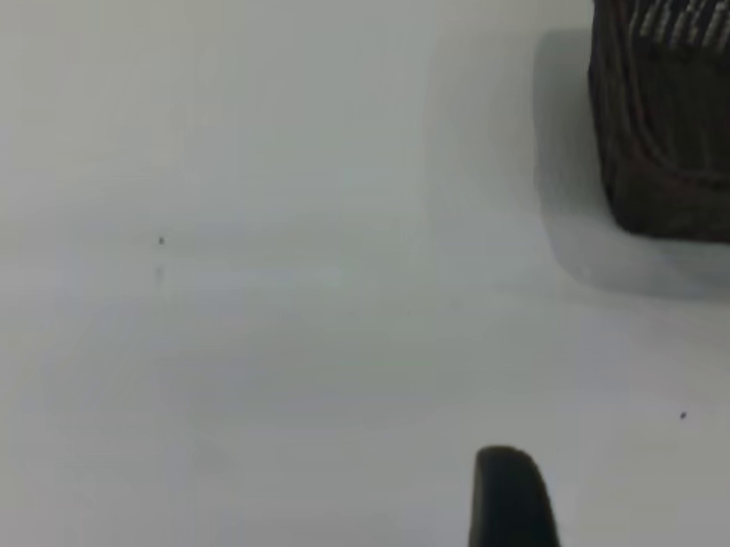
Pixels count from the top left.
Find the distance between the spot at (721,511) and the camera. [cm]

32.4 centimeters.

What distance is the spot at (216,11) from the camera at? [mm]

454 millimeters.

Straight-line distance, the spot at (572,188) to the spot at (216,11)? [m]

0.194 meters.

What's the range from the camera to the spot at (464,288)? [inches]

14.5 inches.

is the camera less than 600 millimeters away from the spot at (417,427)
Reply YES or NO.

YES.

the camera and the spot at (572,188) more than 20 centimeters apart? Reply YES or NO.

YES.

